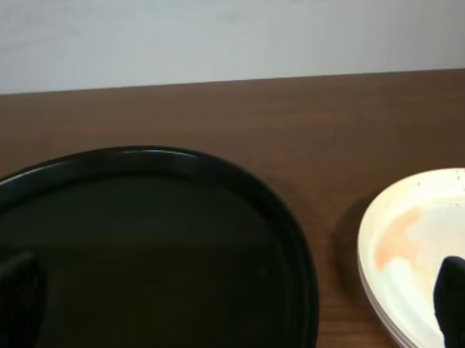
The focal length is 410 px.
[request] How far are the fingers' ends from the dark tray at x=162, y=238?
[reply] I'd put it at 26.8 centimetres.
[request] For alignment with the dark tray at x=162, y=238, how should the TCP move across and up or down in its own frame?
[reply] You'd move 6.6 centimetres to the left and 16.0 centimetres down.
